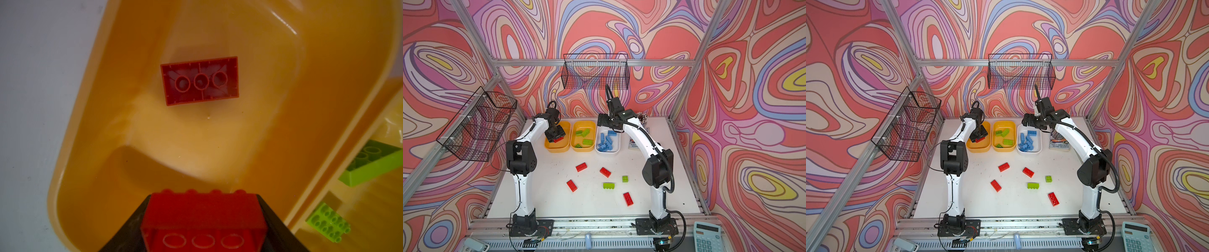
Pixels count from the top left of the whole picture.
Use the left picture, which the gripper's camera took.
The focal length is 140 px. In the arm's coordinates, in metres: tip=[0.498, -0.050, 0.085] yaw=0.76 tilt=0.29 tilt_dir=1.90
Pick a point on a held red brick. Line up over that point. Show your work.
Held red brick: at (202, 210)
Going straight down, the gripper lands at: (201, 205)
Gap right in the picture ≈ -0.003 m
Gap up in the picture ≈ 0.016 m (measured parallel to the ground, though from here the point appears below the landing spot)
Picture right, in the arm's axes = (cos(yaw), sin(yaw)) = (cos(0.76), sin(0.76)) = (0.725, 0.689)
Picture up, in the arm's axes = (-sin(yaw), cos(yaw)) = (-0.689, 0.725)
Move = gap right × picture right + gap up × picture up = -0.003 × (0.725, 0.689) + 0.016 × (-0.689, 0.725) = (-0.013, 0.010) m
Target = tip + move = (0.498, -0.050) + (-0.013, 0.010) = (0.485, -0.040) m
Distance to move = √((-0.013)² + 0.010²) = 0.016 m
Lined up to begin with (within 0.02 m)? 0.016 < 0.02, so yes
